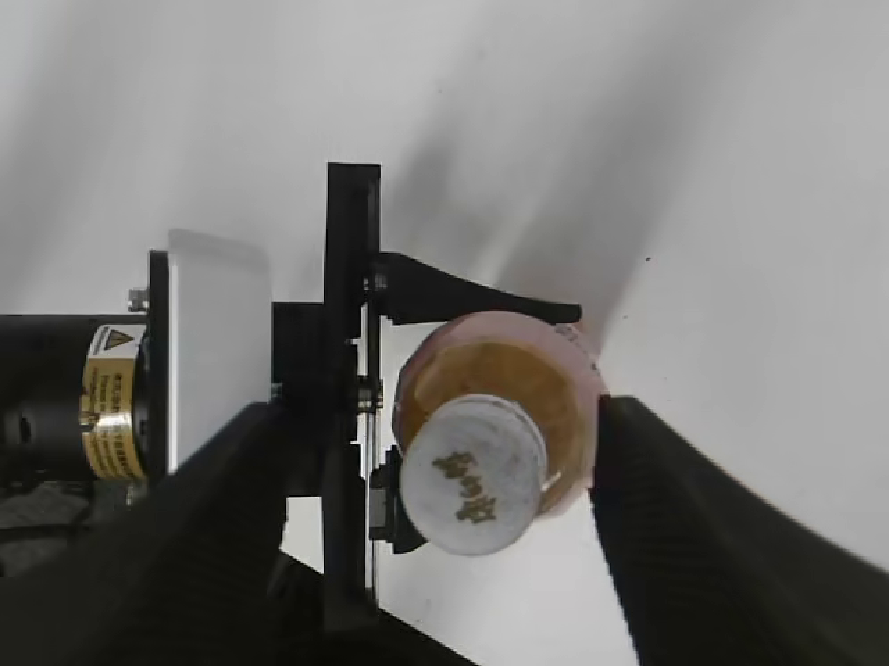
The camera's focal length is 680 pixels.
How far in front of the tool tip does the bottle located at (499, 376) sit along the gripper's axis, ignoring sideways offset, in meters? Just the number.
0.028

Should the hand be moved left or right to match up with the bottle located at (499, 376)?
right

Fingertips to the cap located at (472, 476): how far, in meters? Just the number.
0.010

